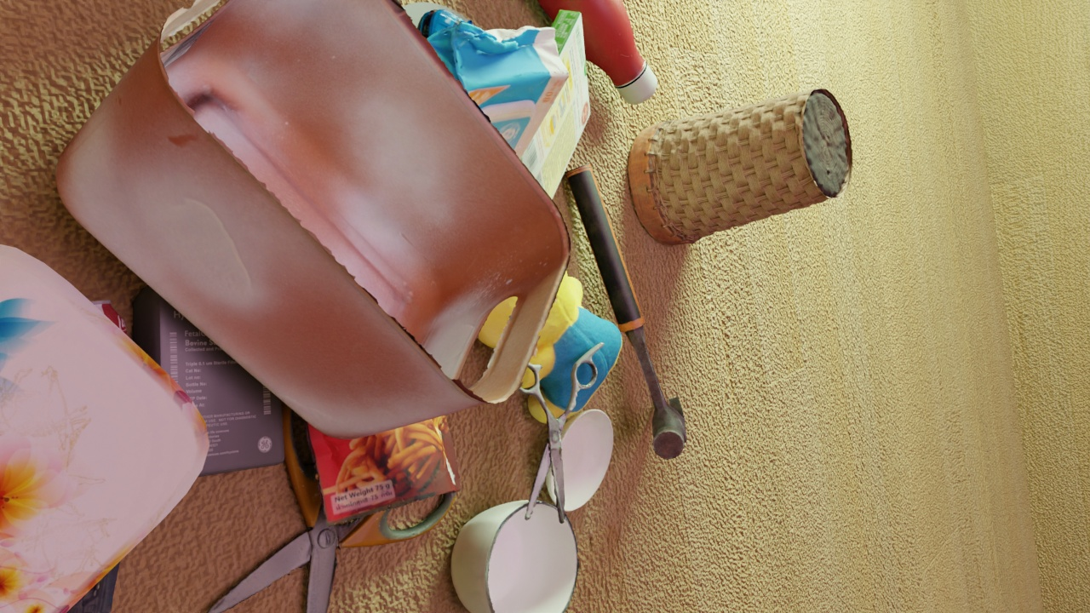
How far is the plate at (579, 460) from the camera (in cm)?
77.9
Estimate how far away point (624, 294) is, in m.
0.83
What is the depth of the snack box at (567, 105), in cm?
75.4
